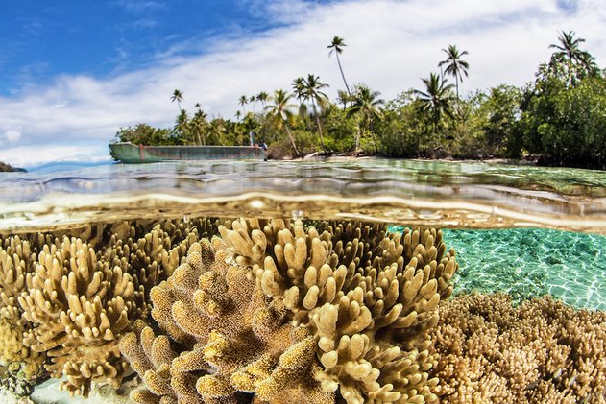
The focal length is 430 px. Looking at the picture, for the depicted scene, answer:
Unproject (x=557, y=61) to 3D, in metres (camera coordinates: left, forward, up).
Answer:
(-23.97, 40.54, 13.22)

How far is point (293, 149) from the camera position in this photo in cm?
6253

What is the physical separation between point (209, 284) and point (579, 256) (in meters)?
9.66

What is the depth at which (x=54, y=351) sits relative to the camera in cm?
513

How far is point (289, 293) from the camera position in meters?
3.60

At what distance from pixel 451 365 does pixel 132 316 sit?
3890mm

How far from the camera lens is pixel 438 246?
5173mm

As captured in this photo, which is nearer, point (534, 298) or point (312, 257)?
point (312, 257)

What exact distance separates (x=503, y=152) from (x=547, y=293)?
125ft

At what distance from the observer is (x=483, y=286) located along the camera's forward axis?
8583 mm

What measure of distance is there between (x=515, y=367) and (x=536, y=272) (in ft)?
15.6

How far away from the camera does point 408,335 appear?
4166 mm

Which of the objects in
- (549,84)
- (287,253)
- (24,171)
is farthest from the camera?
(549,84)

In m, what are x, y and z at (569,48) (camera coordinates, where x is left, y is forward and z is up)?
(-34.85, 56.39, 20.14)

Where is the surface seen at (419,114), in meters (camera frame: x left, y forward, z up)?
(-14.37, 52.93, 10.82)

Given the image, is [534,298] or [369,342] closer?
[369,342]

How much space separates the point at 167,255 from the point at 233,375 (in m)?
3.12

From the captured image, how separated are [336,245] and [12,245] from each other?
4.86 meters

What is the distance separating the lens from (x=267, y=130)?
7612 cm

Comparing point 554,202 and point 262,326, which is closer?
point 262,326

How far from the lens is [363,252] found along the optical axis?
4.77m

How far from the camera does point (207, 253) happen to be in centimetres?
455

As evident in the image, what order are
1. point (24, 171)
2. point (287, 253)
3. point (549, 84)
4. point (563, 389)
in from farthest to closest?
point (549, 84) → point (24, 171) → point (563, 389) → point (287, 253)
